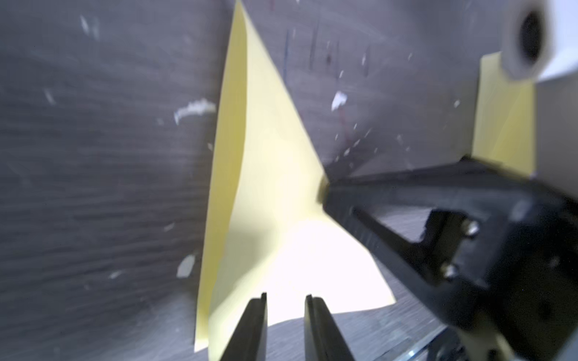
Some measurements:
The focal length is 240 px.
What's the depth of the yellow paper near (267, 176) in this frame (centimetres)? 11.3 centimetres
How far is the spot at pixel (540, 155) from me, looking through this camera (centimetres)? 11.5 centimetres
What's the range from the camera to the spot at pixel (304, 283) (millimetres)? 142 millimetres
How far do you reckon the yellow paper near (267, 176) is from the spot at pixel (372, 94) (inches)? 3.2 inches
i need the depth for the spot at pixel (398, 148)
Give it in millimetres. 169 millimetres
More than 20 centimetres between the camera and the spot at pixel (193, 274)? nope
